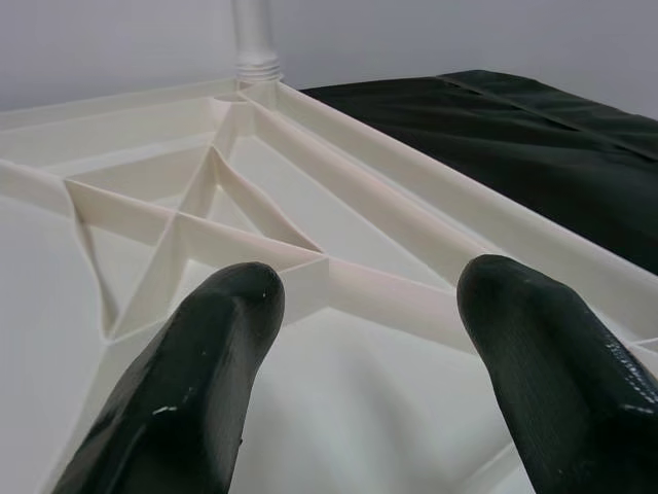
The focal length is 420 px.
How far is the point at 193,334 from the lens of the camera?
65 millimetres

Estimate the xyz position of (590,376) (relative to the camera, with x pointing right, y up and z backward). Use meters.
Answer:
(0.037, -0.018, -0.059)

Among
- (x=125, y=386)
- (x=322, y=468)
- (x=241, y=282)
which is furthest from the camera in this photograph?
(x=322, y=468)

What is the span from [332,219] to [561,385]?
7.99 inches

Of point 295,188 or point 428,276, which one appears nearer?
point 428,276

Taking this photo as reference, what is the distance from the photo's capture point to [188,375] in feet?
0.19

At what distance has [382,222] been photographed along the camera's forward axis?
0.25 meters

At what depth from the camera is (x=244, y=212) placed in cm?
26.0

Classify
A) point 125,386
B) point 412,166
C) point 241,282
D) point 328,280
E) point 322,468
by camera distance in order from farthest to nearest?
point 412,166 > point 328,280 > point 322,468 > point 241,282 > point 125,386

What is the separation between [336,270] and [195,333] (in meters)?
0.13

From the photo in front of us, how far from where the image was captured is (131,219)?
229 millimetres

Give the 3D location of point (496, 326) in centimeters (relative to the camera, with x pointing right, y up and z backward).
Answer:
(3.4, -1.7, -8.6)

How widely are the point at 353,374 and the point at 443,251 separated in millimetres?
87

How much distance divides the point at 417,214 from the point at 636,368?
177 mm

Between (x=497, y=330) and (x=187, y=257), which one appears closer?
(x=497, y=330)

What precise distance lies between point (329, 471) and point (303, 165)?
0.741ft

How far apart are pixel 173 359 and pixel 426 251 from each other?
0.595 feet

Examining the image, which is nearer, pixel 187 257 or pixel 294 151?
pixel 187 257

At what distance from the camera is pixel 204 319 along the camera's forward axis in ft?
0.22

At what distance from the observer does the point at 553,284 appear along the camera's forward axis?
0.253 feet

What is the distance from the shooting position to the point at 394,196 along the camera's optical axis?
0.24m

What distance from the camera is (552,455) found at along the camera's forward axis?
0.216 feet

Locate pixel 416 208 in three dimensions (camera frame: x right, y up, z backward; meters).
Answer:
(0.047, 0.021, -0.233)
